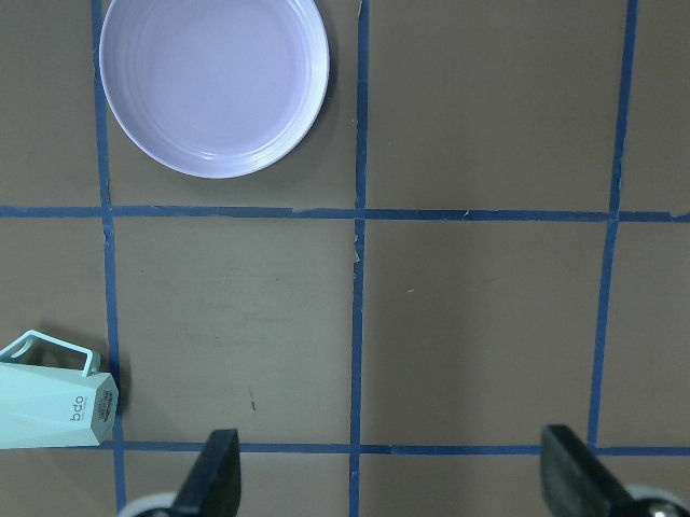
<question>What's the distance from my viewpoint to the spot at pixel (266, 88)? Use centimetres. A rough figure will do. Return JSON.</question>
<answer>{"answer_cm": 46}</answer>
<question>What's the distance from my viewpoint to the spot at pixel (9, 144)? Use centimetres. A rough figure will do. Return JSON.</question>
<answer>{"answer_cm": 47}</answer>
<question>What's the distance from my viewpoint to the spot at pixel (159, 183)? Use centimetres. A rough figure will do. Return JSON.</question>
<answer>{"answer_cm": 48}</answer>
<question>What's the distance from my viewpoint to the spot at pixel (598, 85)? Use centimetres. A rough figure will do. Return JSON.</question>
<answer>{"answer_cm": 46}</answer>
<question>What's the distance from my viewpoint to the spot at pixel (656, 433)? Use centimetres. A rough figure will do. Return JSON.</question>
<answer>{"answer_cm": 51}</answer>
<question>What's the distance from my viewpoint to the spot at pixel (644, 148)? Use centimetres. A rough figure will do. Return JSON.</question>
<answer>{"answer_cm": 47}</answer>
